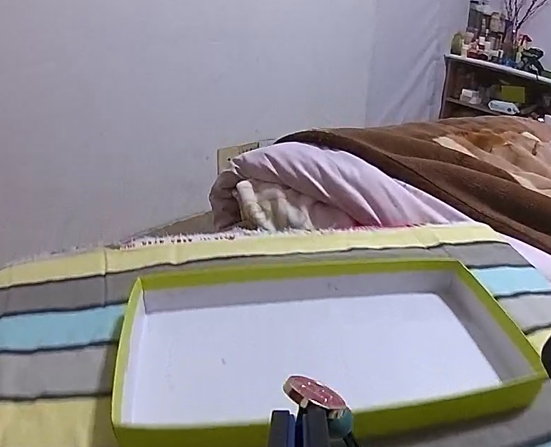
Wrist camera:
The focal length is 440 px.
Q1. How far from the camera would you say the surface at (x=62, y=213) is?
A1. Approximately 120cm.

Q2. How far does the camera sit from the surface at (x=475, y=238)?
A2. Roughly 48cm from the viewpoint.

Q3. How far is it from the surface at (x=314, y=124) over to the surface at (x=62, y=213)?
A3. approx 105cm

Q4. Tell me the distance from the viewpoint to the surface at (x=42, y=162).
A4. Around 111cm.

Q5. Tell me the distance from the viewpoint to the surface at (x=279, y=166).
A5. It's about 74cm away.

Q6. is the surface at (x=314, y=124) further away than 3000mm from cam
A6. No.

